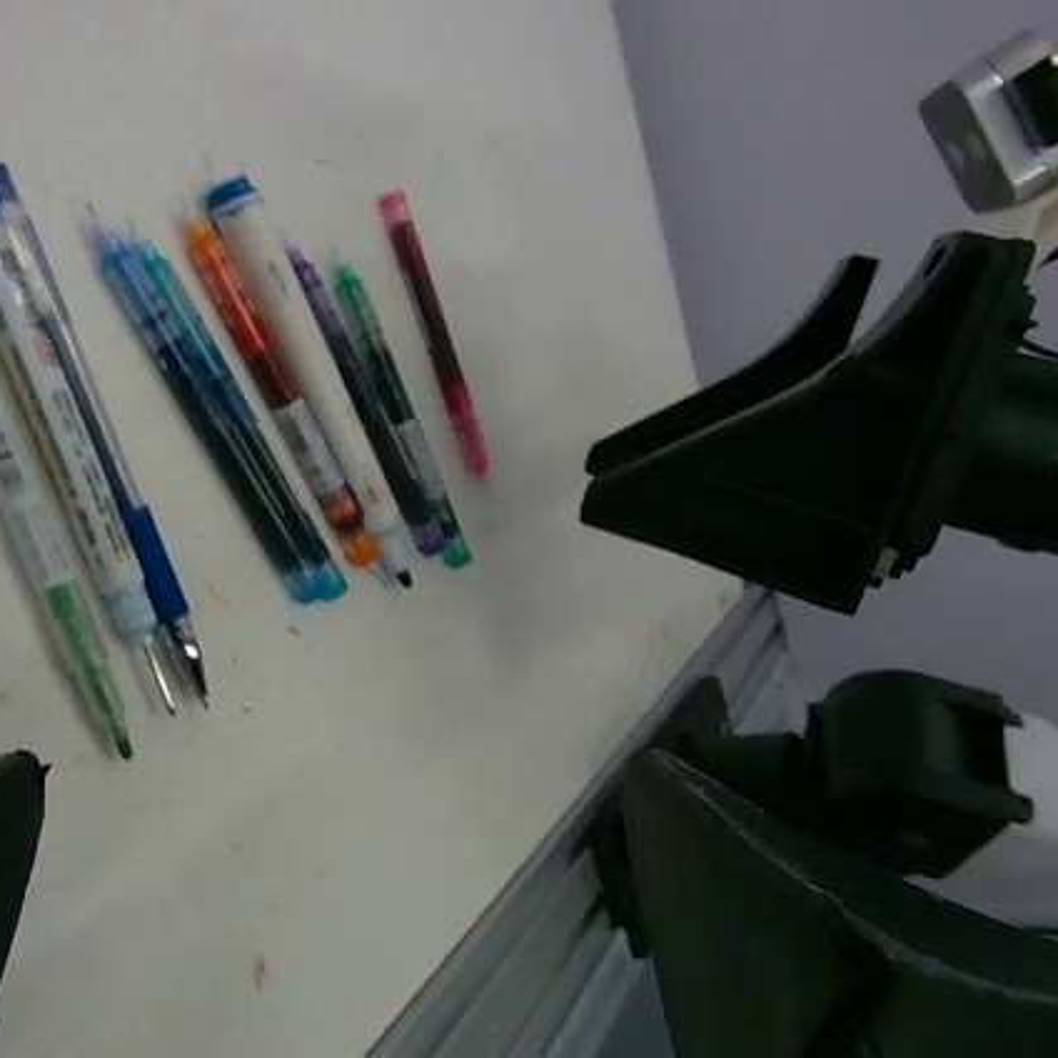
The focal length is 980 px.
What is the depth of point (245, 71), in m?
0.309
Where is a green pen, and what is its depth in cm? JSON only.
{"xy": [26, 510], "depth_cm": 21.2}
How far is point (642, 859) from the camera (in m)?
0.139
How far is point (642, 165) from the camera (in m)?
0.646
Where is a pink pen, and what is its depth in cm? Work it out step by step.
Location: (393, 205)
Edge pixels: (389, 192), (483, 474)
Apparent span = sqrt((483 - 389)^2 + (474 - 192)^2) = 297 px
Real span: about 11.3 cm
Distance = focal length * real span / apparent span = 980 * 11.3 / 297 = 37.3 cm
